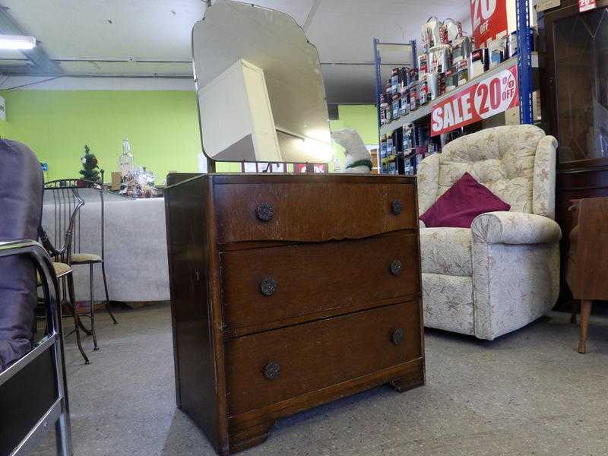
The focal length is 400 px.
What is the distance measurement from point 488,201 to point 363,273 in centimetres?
114

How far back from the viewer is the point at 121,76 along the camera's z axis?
7.12 m

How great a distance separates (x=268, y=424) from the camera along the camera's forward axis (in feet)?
3.50

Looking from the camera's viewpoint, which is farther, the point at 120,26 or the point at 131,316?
the point at 120,26

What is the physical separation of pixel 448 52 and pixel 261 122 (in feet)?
7.75

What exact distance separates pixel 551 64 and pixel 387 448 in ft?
7.59

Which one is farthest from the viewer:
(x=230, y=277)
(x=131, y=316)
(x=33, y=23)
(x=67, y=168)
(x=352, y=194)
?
(x=67, y=168)

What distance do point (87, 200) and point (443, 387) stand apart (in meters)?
2.99

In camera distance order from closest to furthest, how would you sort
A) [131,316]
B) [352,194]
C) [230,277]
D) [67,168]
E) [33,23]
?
[230,277] < [352,194] < [131,316] < [33,23] < [67,168]

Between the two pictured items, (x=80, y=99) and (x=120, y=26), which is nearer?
(x=120, y=26)

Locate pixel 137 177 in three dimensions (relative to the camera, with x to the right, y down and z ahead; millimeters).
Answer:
(-1436, -435, 3402)

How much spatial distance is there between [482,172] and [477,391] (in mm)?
1309

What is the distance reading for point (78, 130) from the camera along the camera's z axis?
23.0ft

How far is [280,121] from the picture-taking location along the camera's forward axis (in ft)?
4.53

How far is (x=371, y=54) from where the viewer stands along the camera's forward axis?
6543 millimetres

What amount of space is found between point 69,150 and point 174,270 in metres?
7.00

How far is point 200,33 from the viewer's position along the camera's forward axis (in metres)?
1.32

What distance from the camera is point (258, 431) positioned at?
1052 mm

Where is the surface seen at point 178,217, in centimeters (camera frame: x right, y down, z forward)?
(-37, -3, 117)

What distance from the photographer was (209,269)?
97 cm

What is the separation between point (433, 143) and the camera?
3.38m

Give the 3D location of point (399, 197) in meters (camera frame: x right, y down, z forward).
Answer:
(0.32, -0.10, 1.31)
